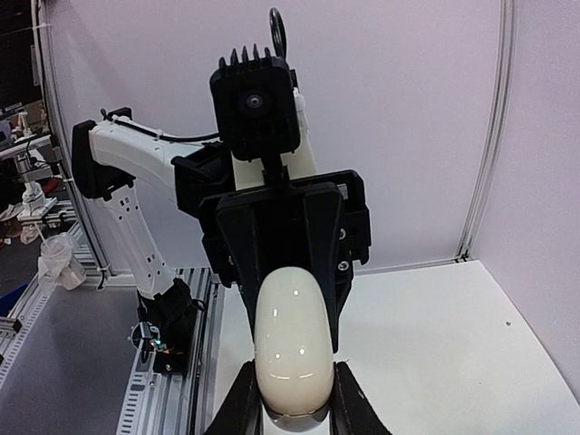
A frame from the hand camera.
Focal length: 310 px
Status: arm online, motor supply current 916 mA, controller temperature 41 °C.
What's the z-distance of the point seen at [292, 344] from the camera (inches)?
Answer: The camera is 3 in from the point seen at [292, 344].
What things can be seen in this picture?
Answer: There is a white and black robot arm with a gripper, a rounded white object, black gripper fingers at the bottom edge, a metal rail, a translucent cup-like container and a cluttered shelf.
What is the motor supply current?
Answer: The motor supply current is 916 mA.
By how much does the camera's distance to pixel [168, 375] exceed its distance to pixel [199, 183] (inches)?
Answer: By about 9 in.
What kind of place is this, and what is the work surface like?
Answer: It looks like a robotics lab or workshop, with a plain white work surface beside a pale wall.
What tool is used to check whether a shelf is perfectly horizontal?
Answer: A spirit level
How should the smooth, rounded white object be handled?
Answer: Grip it gently but firmly on its sides, since its smooth, curved surface could slip.
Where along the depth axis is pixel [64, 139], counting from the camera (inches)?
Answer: That's 22 in.
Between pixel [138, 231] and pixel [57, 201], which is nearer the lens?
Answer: Pixel [138, 231] is closer to the camera.
